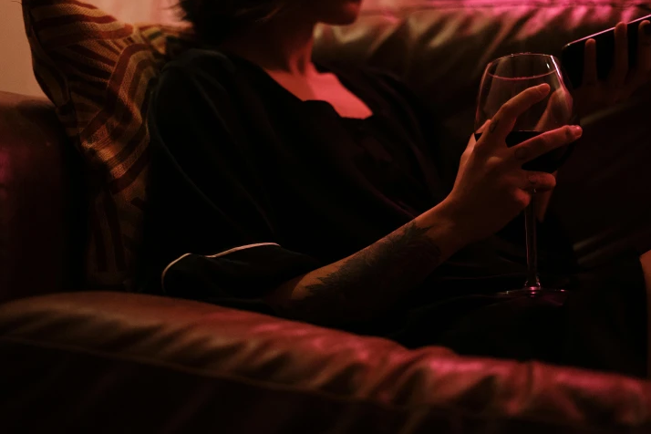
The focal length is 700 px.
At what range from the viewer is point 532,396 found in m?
0.47

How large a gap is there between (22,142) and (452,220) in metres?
0.56

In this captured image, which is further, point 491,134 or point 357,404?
point 491,134

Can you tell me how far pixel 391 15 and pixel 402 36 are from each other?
0.24 ft

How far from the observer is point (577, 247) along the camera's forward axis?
133cm

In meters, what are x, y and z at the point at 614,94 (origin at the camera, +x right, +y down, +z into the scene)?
(0.45, -0.19, 1.09)

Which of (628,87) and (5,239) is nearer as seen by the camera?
(5,239)

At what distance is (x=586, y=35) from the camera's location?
136 centimetres

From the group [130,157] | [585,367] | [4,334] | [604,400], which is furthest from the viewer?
[130,157]

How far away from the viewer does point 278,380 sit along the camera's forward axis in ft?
1.67

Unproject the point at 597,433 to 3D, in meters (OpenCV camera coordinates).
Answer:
(0.17, 0.14, 0.44)

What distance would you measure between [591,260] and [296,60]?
2.18 feet

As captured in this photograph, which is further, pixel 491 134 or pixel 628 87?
pixel 628 87

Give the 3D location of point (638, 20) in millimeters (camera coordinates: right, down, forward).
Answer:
(462, -290, 1028)

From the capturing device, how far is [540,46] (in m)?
1.39

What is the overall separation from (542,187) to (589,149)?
21.9 inches

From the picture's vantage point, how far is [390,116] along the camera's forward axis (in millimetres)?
1318

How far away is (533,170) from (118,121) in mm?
575

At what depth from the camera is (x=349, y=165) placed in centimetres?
111

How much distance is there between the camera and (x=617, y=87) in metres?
1.08

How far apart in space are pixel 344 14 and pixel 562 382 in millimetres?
880

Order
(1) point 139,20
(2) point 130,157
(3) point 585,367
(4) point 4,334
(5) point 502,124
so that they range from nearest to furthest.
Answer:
(4) point 4,334 → (3) point 585,367 → (5) point 502,124 → (2) point 130,157 → (1) point 139,20

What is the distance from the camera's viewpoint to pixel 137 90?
1055 millimetres
